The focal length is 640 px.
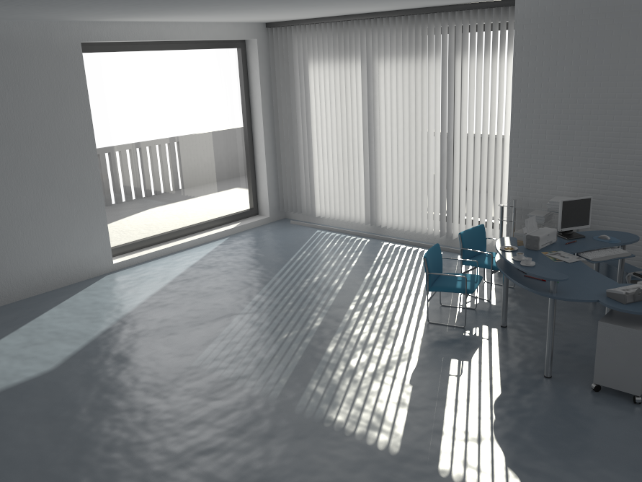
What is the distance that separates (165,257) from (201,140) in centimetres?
198

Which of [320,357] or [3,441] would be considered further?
[320,357]

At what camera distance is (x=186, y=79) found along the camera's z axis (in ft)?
31.2

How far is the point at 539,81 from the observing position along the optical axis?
7494 mm

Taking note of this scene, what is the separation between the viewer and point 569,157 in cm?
747

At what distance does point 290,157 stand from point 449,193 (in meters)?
2.92

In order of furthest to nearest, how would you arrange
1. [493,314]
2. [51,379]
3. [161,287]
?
1. [161,287]
2. [493,314]
3. [51,379]

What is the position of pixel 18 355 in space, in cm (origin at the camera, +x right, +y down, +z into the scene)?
(-296, 112, 625)

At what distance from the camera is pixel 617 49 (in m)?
6.87

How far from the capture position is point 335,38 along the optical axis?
9.36m

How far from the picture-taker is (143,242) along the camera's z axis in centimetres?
928

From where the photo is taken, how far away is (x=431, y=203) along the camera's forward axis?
9.00 metres

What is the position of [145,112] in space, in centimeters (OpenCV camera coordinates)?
(-249, -181, 907)

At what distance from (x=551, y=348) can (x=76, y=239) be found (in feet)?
19.3

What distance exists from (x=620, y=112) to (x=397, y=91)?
116 inches

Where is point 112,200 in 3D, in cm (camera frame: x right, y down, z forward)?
(-290, -56, 887)

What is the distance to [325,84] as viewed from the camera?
9638 mm

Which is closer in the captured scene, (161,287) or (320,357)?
(320,357)

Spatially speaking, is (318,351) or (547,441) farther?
(318,351)

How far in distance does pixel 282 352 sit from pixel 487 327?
2.06 meters

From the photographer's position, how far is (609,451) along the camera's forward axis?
4341 millimetres

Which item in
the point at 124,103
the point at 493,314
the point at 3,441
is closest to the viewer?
the point at 3,441

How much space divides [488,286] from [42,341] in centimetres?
494
